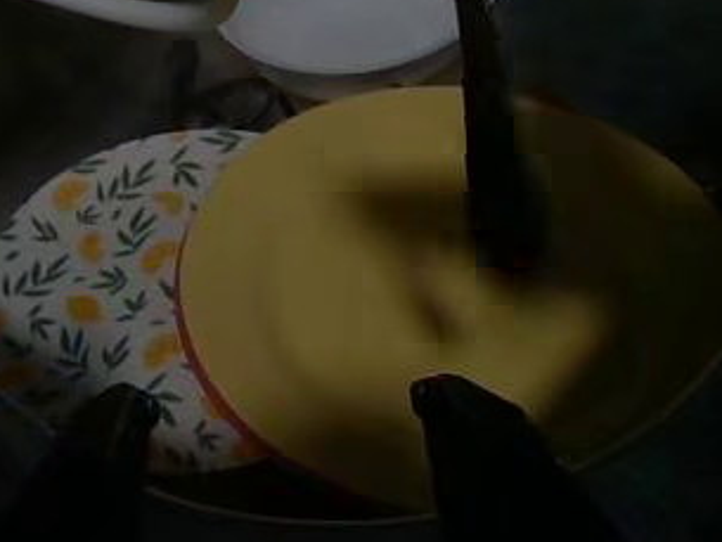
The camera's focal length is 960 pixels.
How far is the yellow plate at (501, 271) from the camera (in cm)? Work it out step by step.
Real span: about 19.8 cm
Endpoints: (193, 357), (715, 212)
Apparent span = sqrt((715 - 193)^2 + (357 - 212)^2) = 542 px
Depth = focal length * real span / apparent span = 960 * 19.8 / 542 = 35.1 cm
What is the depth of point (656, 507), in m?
0.15
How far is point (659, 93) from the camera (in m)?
0.45
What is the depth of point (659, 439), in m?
0.16
